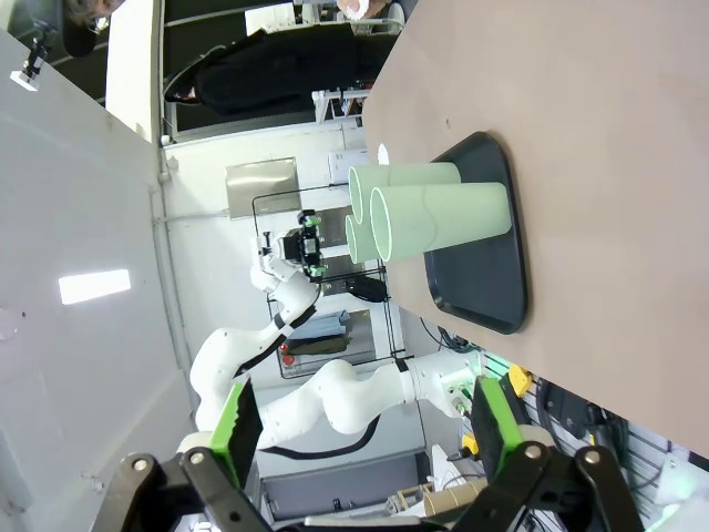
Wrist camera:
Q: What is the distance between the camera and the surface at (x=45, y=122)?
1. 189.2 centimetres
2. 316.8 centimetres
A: 1. 189.2 centimetres
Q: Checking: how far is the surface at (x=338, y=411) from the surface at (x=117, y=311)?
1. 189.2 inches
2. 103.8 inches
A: 2. 103.8 inches
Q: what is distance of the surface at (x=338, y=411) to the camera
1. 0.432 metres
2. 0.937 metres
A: 2. 0.937 metres
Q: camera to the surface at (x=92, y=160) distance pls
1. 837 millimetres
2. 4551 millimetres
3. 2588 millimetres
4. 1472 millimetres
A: 3. 2588 millimetres
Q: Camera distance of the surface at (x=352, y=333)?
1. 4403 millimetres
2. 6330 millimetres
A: 1. 4403 millimetres
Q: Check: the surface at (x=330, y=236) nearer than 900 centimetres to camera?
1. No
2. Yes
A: 2. Yes
